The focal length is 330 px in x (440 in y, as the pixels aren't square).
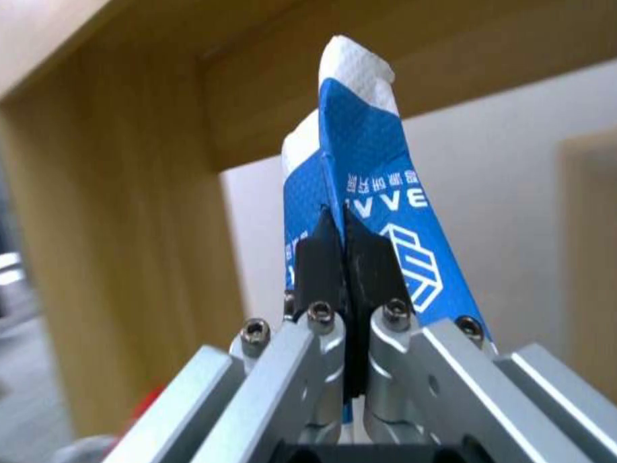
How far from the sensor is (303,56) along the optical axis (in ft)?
1.657

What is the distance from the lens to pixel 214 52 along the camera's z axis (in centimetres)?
60.9

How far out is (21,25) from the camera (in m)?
0.332

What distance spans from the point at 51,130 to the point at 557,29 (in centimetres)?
62.8

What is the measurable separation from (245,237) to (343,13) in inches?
26.18

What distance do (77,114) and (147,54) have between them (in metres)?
0.158

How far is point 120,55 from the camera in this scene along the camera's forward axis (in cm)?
54.3

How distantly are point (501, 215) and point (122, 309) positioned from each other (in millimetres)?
721

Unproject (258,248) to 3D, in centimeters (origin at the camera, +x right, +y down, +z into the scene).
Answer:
(-15.1, 3.9, 100.4)

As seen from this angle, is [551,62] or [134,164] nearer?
[551,62]

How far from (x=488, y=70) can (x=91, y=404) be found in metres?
0.627

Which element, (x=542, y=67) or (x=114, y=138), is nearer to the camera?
(x=542, y=67)

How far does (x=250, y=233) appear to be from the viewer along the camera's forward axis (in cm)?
100.5

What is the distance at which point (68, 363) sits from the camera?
1.493 ft

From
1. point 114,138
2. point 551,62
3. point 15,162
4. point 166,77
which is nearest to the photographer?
point 551,62

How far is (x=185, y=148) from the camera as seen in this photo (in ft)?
2.105

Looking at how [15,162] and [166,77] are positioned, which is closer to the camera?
[15,162]

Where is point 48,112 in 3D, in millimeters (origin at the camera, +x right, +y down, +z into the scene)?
(-364, -125, 452)

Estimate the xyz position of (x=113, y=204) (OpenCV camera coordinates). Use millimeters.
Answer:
(-312, -33, 520)

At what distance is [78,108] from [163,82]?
0.160 metres

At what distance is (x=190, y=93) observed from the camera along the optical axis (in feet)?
2.162

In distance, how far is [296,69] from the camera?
51.8cm

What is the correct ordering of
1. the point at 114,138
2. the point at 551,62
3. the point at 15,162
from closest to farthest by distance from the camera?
1. the point at 551,62
2. the point at 15,162
3. the point at 114,138
